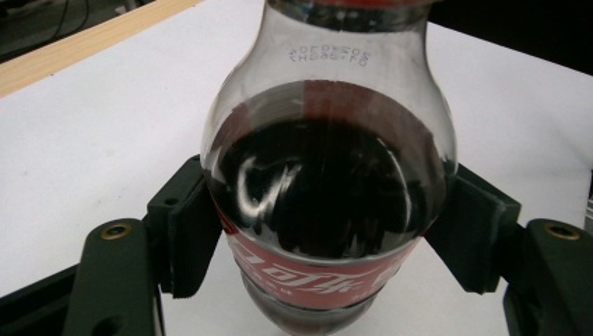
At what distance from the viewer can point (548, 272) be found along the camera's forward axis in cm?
5.4

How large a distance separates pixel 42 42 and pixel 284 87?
1.695 meters

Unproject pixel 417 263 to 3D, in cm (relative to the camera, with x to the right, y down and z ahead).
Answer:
(8.6, 6.8, 21.5)

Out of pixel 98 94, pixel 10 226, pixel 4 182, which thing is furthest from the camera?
pixel 98 94

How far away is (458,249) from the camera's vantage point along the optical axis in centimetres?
8.1

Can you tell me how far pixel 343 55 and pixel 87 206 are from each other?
0.246 m

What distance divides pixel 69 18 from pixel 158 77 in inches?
59.36

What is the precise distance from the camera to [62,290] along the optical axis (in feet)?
0.200

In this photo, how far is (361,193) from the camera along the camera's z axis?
6.2cm

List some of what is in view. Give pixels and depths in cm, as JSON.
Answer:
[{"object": "small cola bottle", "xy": [329, 195], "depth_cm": 6.3}]

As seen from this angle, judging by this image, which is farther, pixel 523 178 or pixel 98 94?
pixel 98 94

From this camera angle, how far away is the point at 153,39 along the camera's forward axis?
366 mm

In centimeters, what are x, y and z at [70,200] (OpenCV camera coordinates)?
(-17.4, 2.5, 23.2)

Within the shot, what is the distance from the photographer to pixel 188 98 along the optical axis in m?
0.308

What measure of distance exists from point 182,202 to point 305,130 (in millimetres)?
36

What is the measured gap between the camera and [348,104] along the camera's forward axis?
62 mm

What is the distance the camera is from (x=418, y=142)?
0.214ft

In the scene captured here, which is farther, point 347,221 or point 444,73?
point 444,73
